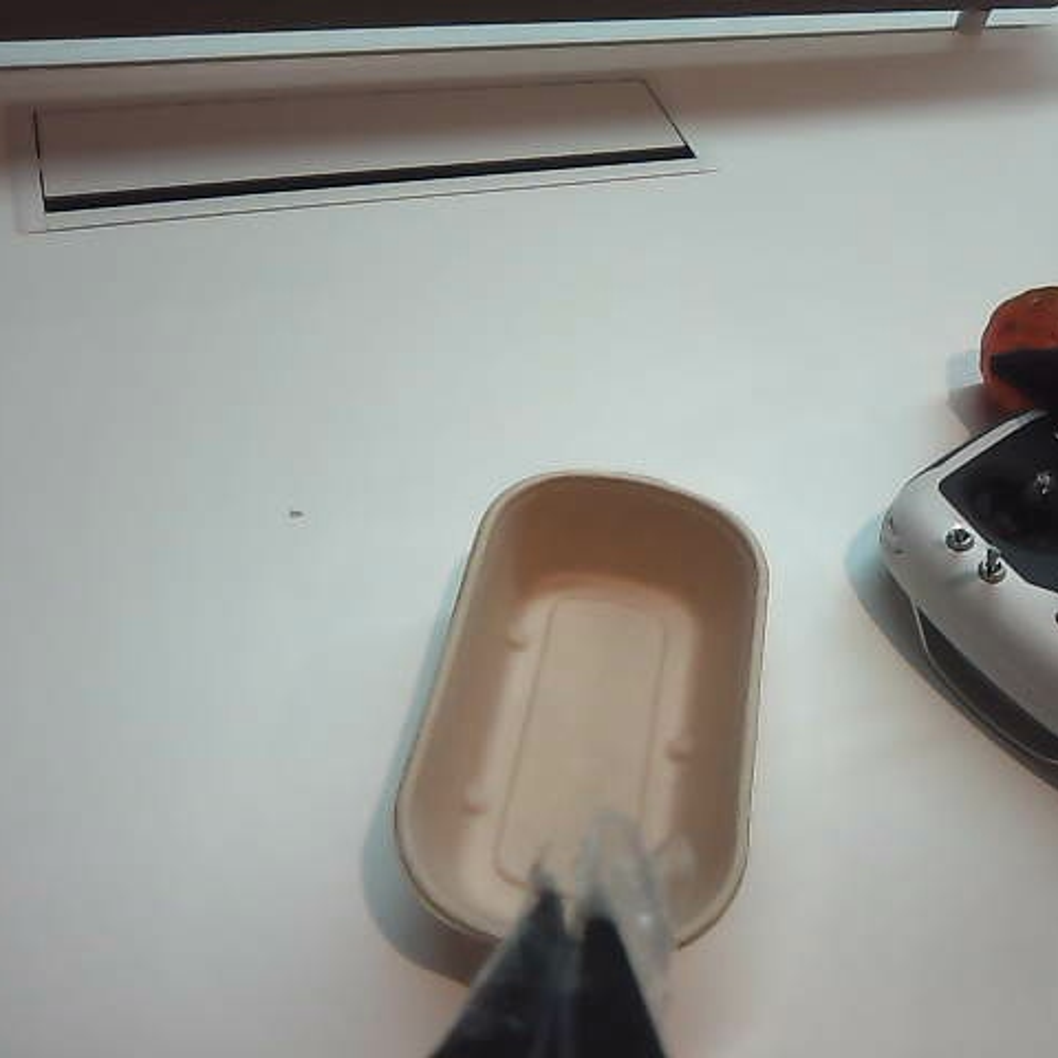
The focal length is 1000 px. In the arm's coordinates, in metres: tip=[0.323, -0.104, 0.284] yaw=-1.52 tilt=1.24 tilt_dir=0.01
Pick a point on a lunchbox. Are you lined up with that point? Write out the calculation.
Lunchbox: at (754, 640)
Where the gripper would land, going straight down: below the image
Offset right in the image ≈ 0.066 m
Offset up in the image ≈ 0.185 m
Image right, in the arm's axes = (cos(yaw), sin(yaw)) = (cos(-1.52), sin(-1.52)) = (0.051, -0.999)
Image up, in the arm's axes = (-sin(yaw), cos(yaw)) = (0.999, 0.051)
Move = offset right × image right + offset up × image up = 0.066 × (0.051, -0.999) + 0.185 × (0.999, 0.051) = (0.188, -0.056) m
New position = tip + move = (0.323, -0.104) + (0.188, -0.056) = (0.511, -0.160) m
Length of the move = √(0.188² + (-0.056)²) = 0.196 m
Lined up (within 0.02 m)? 0.196 ≥ 0.02, so no
